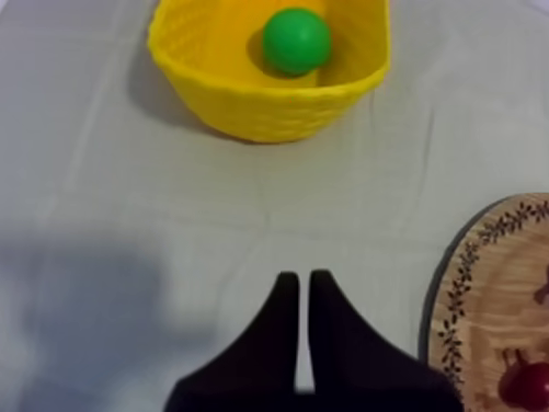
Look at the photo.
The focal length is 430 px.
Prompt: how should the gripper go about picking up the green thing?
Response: come in from above and close gently around its sides so it doesn't roll away.

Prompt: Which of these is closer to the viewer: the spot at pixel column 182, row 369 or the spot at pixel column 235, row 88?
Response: the spot at pixel column 235, row 88

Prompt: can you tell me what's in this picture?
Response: a dark two-fingered gripper over a pale surface, with a yellow basket holding a green ball at the top and a wood-look round item with a leafy border and a red fruit design on the right.

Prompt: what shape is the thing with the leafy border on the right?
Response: it looks round, though part of it is cut off by the edge of the photo.

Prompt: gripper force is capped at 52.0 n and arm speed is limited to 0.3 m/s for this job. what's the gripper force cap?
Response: 52.0 n

